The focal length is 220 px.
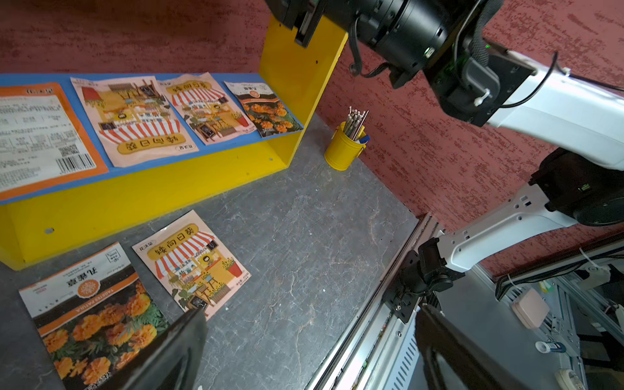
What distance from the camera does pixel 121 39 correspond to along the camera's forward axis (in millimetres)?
470

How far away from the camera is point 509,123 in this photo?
0.726 ft

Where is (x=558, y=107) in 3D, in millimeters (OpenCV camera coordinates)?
(238, -77, 209)

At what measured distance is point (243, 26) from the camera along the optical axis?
63.5cm

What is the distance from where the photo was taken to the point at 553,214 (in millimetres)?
312

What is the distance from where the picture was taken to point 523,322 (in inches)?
25.68

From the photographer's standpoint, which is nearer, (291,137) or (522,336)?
(291,137)

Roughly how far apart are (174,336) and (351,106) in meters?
0.86

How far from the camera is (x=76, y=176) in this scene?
0.863 ft

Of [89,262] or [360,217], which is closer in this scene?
[89,262]

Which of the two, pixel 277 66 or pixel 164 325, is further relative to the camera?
pixel 277 66

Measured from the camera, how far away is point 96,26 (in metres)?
0.43

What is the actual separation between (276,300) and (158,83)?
1.447ft

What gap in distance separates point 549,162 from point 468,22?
292 mm

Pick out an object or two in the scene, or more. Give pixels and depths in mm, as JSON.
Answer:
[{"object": "marigold packet", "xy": [90, 303], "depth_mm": 313}, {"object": "shop-front packet", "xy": [191, 263], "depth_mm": 396}]

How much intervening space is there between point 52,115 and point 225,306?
356 millimetres

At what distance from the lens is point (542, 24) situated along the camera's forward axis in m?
0.48

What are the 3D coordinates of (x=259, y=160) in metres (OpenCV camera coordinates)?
(-0.133, -0.082, 0.589)
